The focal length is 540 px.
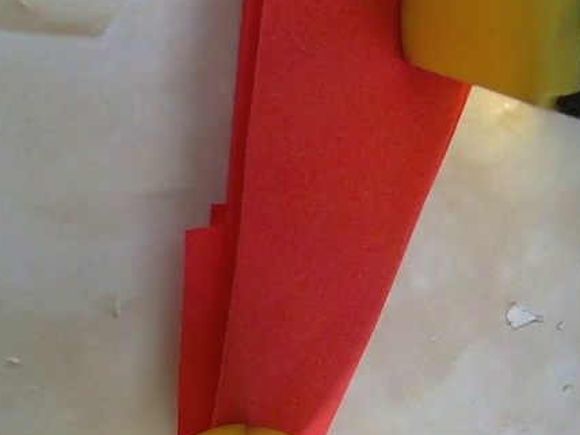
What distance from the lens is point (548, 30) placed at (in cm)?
6.9

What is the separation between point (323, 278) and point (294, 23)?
0.042 meters

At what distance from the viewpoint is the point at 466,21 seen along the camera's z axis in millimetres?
81

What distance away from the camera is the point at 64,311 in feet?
0.249

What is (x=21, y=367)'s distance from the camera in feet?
0.241

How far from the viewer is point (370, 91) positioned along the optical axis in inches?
3.74

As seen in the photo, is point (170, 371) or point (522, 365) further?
point (522, 365)

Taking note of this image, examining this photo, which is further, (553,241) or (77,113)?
(553,241)

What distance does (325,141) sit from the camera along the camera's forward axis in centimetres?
9.2

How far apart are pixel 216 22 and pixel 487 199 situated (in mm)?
66

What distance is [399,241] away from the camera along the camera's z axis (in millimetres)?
103

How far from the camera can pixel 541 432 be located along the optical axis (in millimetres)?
133

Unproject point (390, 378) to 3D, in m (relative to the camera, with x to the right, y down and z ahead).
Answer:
(0.020, 0.033, 0.108)

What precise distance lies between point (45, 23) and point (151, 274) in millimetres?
38

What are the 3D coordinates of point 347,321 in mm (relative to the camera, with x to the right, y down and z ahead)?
(10, 19, 98)

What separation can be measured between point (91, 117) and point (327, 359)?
0.058 metres

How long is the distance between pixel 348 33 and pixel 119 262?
53 millimetres

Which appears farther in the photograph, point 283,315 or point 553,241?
point 553,241

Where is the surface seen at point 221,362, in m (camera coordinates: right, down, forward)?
(-0.011, 0.024, 0.087)

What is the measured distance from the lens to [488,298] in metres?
0.118

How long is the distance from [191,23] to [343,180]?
1.40 inches
